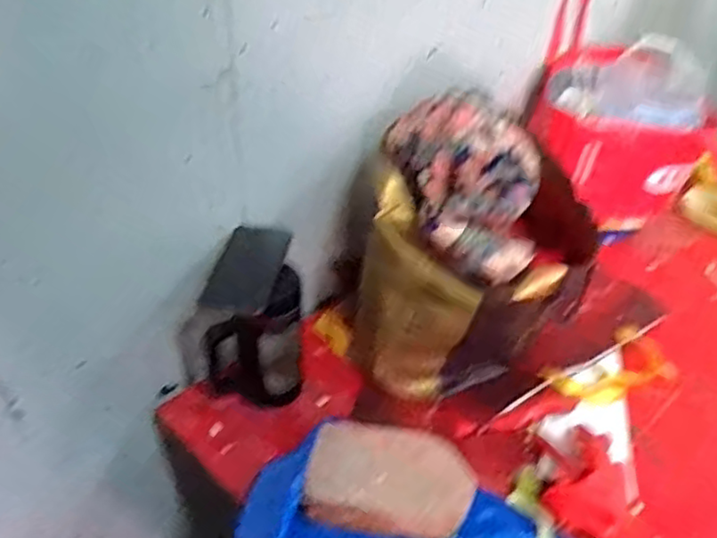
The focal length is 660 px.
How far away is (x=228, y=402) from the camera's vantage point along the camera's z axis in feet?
2.830

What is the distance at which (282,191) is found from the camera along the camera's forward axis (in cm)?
92.3

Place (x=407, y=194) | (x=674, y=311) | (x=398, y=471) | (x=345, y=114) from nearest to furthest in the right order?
(x=398, y=471) < (x=407, y=194) < (x=345, y=114) < (x=674, y=311)

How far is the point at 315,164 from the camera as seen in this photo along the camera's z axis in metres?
0.928

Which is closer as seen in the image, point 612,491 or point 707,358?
point 612,491

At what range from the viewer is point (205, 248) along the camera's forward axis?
0.874m

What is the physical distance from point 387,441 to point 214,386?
0.258 metres

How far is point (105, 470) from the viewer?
870 mm

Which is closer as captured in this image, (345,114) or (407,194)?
(407,194)

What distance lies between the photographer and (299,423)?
34.23 inches

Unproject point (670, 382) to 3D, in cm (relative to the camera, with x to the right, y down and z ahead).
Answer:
(43.2, 15.8, 93.0)

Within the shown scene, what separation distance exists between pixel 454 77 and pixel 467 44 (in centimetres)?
5.1

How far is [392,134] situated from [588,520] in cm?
52.9

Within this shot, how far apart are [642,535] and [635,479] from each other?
7.4 cm

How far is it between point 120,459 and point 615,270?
0.826 metres

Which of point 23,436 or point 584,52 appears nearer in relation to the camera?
point 23,436

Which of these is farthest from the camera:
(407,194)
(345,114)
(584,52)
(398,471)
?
(584,52)

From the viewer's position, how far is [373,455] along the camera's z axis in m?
0.748

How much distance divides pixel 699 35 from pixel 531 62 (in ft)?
2.764

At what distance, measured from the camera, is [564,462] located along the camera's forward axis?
785 mm

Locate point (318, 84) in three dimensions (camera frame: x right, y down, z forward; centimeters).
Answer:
(-5.2, -23.7, 84.5)

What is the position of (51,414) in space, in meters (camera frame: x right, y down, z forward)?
(-0.368, 0.174, 0.780)

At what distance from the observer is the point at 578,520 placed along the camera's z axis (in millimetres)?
726
